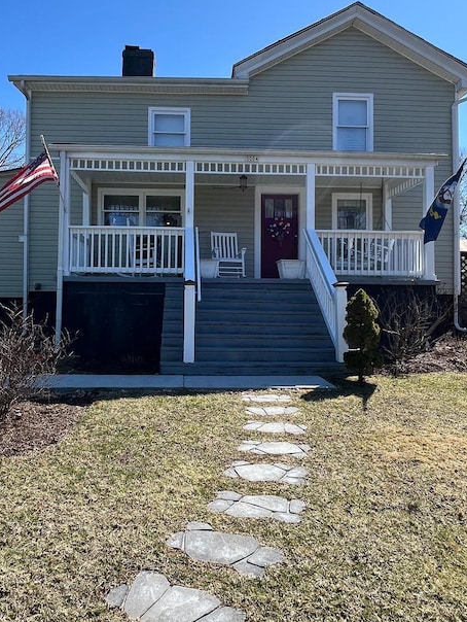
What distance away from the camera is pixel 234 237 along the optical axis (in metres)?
11.6

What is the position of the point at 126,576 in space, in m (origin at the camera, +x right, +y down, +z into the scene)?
(-0.53, 1.30, 2.30)

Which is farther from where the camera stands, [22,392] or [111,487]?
[22,392]

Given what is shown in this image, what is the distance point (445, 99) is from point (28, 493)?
42.9ft

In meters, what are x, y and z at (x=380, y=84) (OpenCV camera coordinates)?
(3.78, -5.85, 11.80)

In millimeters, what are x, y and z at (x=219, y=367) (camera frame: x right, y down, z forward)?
(-229, 878, 7309)

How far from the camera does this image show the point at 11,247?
11.3 meters

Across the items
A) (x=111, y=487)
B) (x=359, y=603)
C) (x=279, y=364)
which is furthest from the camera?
(x=279, y=364)

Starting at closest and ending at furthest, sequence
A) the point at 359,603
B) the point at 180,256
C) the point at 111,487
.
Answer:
the point at 359,603
the point at 111,487
the point at 180,256

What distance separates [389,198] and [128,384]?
843 centimetres

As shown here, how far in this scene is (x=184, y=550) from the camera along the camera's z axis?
255 cm

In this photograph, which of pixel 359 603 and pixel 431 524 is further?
pixel 431 524

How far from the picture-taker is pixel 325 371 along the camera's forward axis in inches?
290

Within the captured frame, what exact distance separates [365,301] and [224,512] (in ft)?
14.6

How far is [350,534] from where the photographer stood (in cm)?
275

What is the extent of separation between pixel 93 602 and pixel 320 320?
6807 mm

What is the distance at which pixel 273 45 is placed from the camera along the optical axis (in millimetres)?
11129

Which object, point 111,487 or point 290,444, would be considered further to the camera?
point 290,444

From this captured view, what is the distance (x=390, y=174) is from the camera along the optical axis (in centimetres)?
1004

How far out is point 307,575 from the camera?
2.35 meters

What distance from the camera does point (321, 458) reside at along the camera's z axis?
13.1ft

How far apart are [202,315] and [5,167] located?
28.0 metres

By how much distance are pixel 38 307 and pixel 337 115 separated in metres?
9.00
